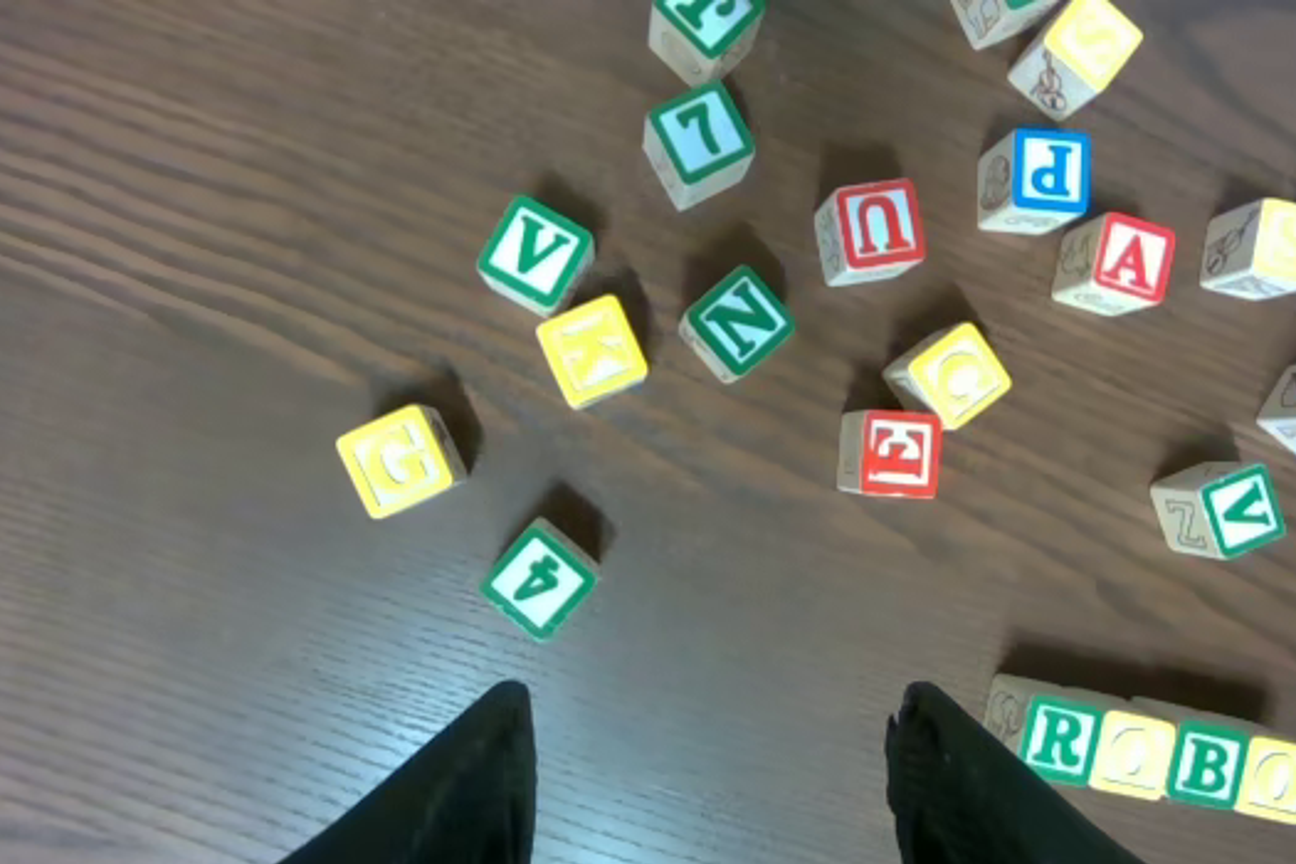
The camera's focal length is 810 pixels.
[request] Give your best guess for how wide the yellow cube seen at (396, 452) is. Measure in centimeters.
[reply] Edge to edge, the yellow cube seen at (396, 452) spans 3.3cm.
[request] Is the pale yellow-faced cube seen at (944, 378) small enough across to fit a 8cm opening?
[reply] Yes
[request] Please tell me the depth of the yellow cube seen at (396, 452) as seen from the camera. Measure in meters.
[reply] The yellow cube seen at (396, 452) sits 0.267m from the camera.
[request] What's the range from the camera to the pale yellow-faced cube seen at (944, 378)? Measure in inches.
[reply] Seen from the camera, the pale yellow-faced cube seen at (944, 378) lies at a depth of 11.4in.
